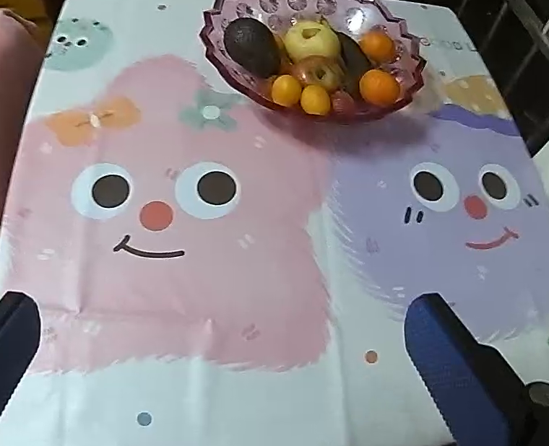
Prompt: Less than 500 mm from the camera: is that where pixel <11, 413> is? Yes or no?
Response: yes

Prompt: Less than 1000 mm from the camera: is that where pixel <434, 80> is? Yes or no?
Response: yes

Prompt: Less than 300 mm from the camera: is that where pixel <108, 208> is? Yes or no?
Response: no

Prompt: Less than 1000 mm from the camera: is that where pixel <466, 58> is? Yes or no?
Response: yes

Prompt: Less than 1000 mm from the camera: is that where pixel <332, 193> is? Yes or no?
Response: yes

Prompt: Less than 400 mm from the camera: is that where pixel <528, 75> is? Yes or no?
Response: no

Prompt: For this image, determine the depth of pixel <451, 350>. Report lengths in millimeters. Tell me briefly.
Response: Looks like 95 mm.

